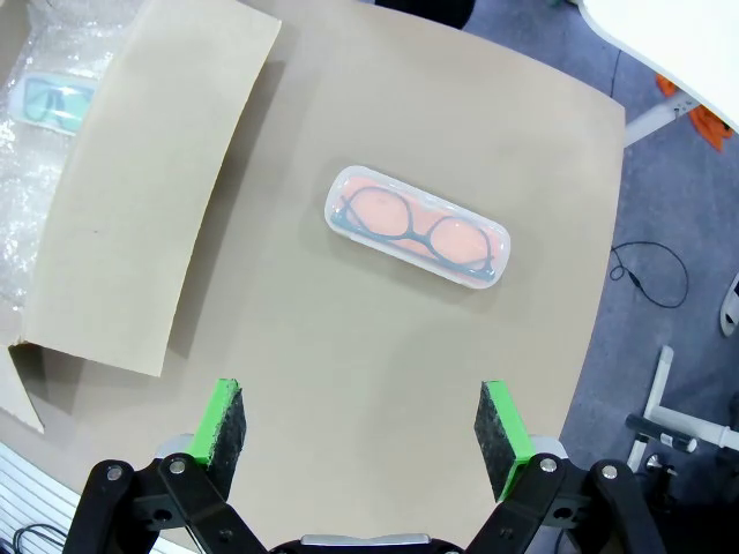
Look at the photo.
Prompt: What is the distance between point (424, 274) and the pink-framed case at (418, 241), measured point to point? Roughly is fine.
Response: Close to 3 cm.

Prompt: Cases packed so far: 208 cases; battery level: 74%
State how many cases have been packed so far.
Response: So far, 208 cases have been packed.

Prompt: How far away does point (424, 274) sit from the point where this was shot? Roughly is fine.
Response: Close to 37 cm.

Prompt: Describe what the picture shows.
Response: A gripper with green-edged fingers is over a beige table holding a translucent case with blue-framed glasses on a pink lining, next to an open cardboard box containing bubble wrap and another case, with a grey floor beyond.

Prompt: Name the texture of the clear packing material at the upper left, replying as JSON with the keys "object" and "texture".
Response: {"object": "clear packing material", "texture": "bubbly"}

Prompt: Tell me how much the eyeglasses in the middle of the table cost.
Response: I can't tell what the glasses cost from a photo.

